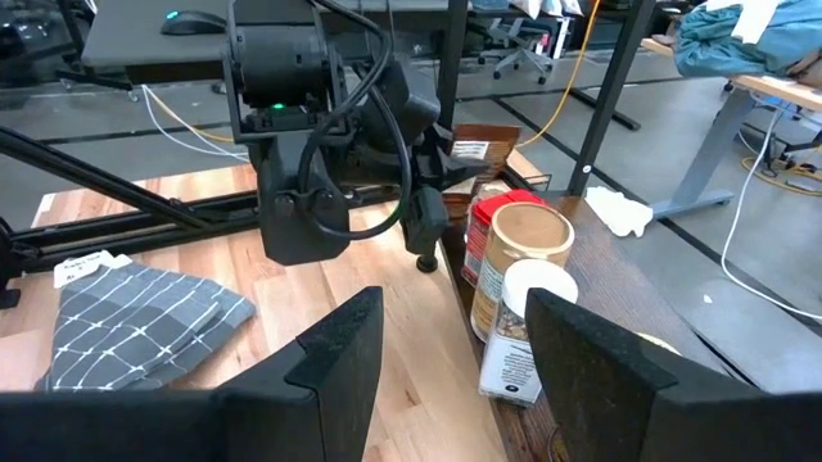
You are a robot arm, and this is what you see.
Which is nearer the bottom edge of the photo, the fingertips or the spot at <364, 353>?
the spot at <364, 353>
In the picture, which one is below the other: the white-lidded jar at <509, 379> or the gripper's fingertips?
the white-lidded jar at <509, 379>
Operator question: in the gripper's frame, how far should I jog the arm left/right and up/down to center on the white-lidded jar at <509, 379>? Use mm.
right: 54, down: 147
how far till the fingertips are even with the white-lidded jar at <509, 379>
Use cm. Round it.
15
